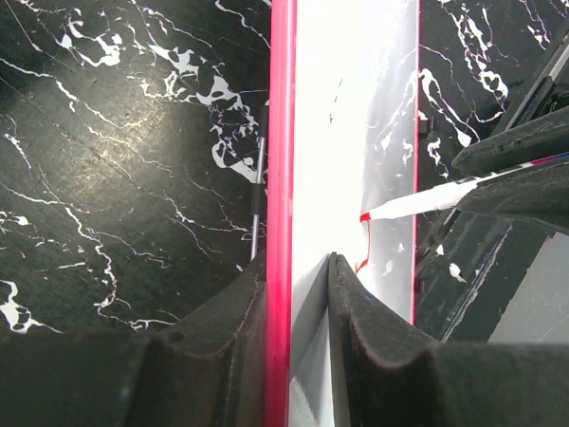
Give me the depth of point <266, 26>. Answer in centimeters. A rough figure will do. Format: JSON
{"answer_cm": 35}
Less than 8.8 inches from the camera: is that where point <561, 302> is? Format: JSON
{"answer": false}
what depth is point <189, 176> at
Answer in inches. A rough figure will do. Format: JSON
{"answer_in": 13}
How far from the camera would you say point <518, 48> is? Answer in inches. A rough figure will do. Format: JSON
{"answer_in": 18}
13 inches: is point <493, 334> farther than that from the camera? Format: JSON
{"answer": true}
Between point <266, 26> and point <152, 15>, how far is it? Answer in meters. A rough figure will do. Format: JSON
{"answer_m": 0.09}
